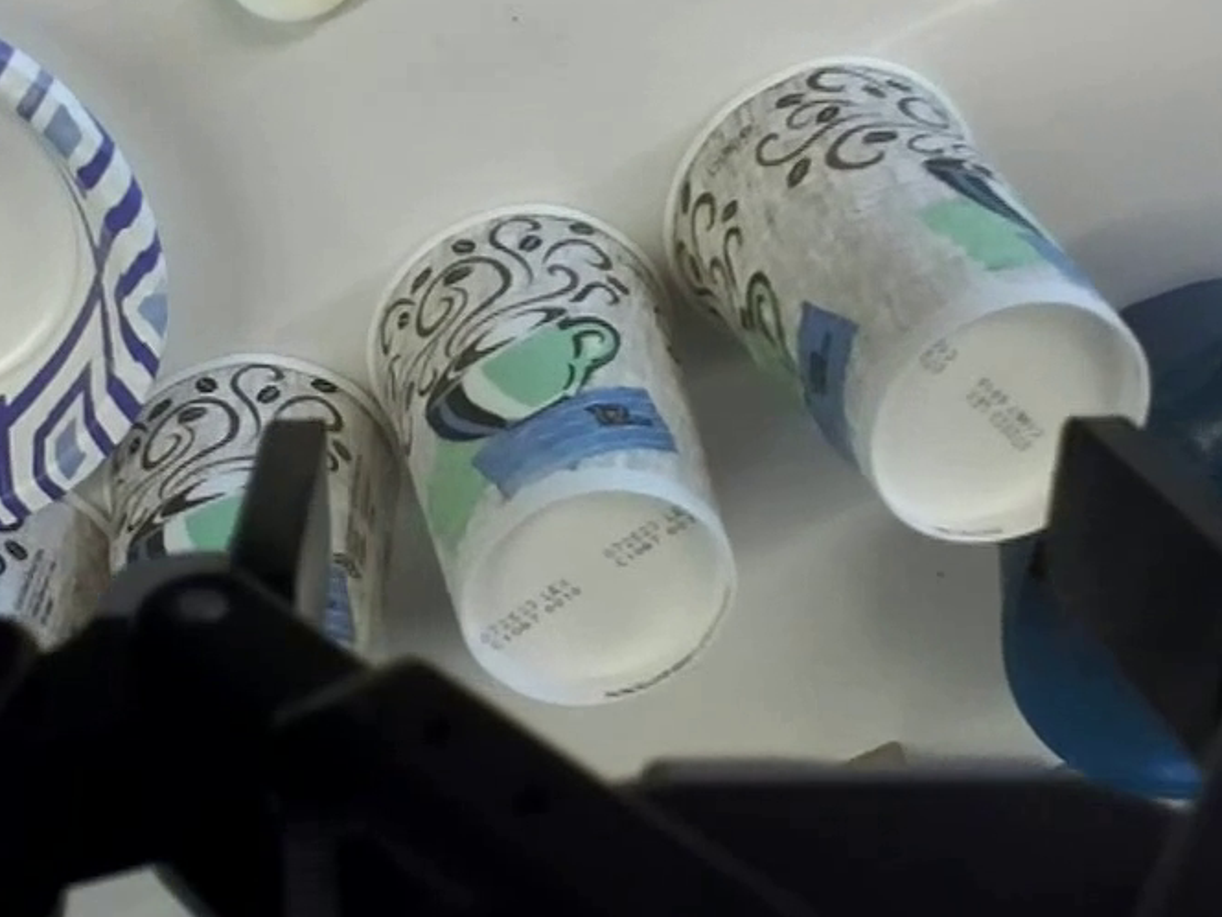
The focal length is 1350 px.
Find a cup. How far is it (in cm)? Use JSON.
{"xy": [521, 359], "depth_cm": 31.5}
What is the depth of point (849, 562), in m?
0.444
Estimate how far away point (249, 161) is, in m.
0.356
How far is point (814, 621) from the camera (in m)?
0.455
